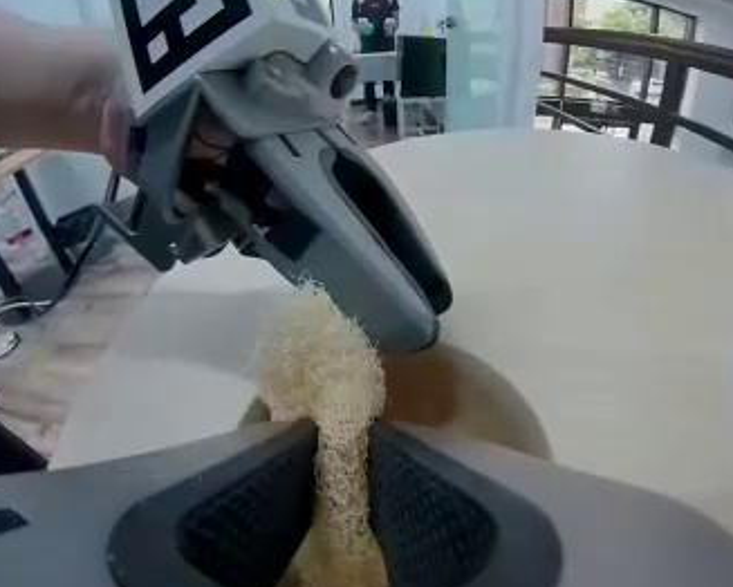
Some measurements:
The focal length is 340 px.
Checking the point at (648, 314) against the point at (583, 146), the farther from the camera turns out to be the point at (583, 146).
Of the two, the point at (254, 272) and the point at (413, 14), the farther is the point at (413, 14).
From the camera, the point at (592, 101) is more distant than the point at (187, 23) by 3.978 m.
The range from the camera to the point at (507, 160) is 0.460 m.
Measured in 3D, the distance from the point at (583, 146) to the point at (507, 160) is 0.187 m.
